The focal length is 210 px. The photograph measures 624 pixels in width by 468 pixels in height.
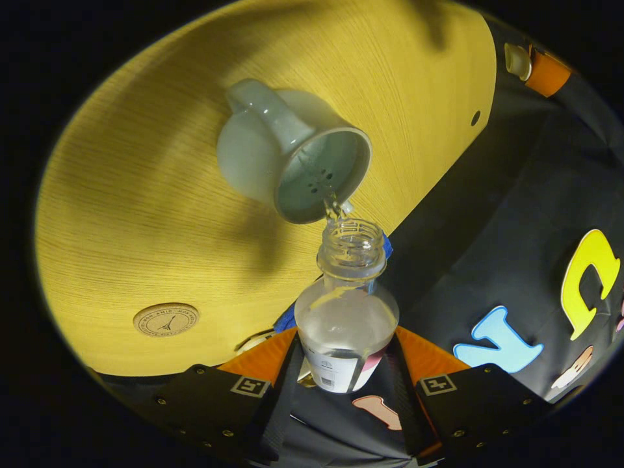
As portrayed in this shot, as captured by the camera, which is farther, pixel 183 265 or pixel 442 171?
pixel 442 171

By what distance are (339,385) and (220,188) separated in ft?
0.694

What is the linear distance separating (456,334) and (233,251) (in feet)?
1.578

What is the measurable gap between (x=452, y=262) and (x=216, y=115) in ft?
1.596

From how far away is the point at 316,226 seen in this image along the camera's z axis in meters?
0.289

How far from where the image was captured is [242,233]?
21.4 cm

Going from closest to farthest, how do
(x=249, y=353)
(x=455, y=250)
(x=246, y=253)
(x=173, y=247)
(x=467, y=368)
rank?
1. (x=467, y=368)
2. (x=249, y=353)
3. (x=173, y=247)
4. (x=246, y=253)
5. (x=455, y=250)

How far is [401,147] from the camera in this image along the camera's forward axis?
0.840ft

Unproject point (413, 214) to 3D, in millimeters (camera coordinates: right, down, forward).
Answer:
(237, -55, 448)

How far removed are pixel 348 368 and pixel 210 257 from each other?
0.593ft

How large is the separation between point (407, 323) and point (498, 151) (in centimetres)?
55.2

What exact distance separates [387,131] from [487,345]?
1.759 feet

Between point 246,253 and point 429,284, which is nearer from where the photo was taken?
point 246,253

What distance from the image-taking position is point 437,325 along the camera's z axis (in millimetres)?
360

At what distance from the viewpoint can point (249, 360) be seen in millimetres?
87

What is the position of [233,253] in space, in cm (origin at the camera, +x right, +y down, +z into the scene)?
(-9.1, 2.5, 22.8)

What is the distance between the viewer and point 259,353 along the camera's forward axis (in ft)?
0.316

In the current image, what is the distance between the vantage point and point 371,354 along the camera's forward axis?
9.3cm

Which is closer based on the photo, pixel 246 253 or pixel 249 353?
pixel 249 353

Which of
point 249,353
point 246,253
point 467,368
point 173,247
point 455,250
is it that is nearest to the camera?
point 467,368

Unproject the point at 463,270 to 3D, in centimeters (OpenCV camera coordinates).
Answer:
(32.4, 9.1, 35.7)

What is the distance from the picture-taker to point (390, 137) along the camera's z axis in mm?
230

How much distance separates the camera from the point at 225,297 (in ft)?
0.909
